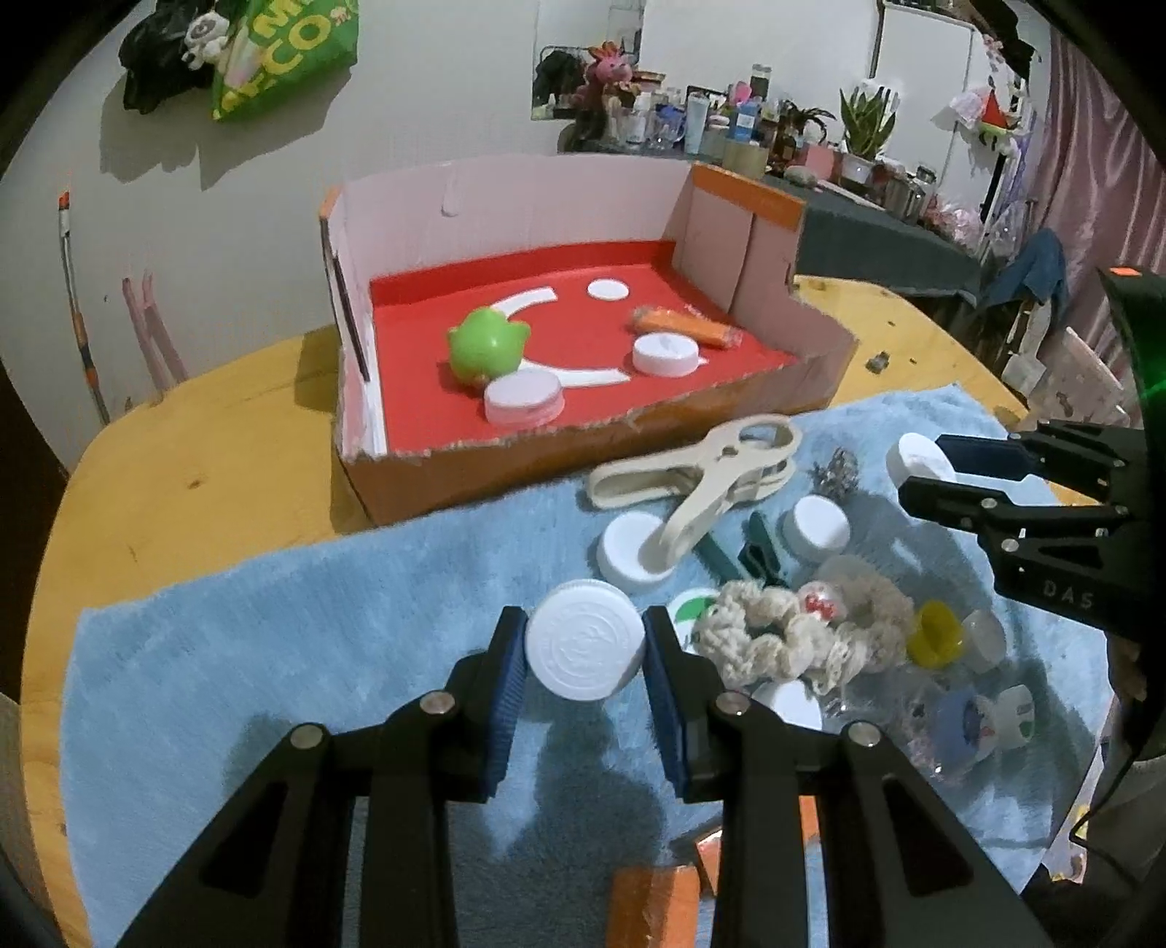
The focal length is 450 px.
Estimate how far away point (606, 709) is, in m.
0.140
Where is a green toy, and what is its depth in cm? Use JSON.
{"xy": [487, 343], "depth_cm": 21.6}
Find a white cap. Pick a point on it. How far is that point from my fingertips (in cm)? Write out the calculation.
Where the fingertips would meet: at (583, 622), depth: about 13.1 cm
White cap: at (584, 636), depth: about 10.7 cm
Forward = object depth - fingertip depth = 10.7 - 13.1 = -2.4 cm
Right of the fingertips: about 0.0 cm
Down from the fingertips: about -0.2 cm
Straight-line distance = sqrt(forward^2 + right^2 + down^2) = sqrt((-2.4)^2 + 0.0^2 + (-0.2)^2) = 2.4 cm
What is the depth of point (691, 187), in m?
0.298
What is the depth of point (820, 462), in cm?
21.8
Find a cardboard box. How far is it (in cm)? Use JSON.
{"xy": [730, 232], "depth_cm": 28.3}
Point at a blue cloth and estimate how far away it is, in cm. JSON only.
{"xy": [431, 591], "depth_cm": 16.2}
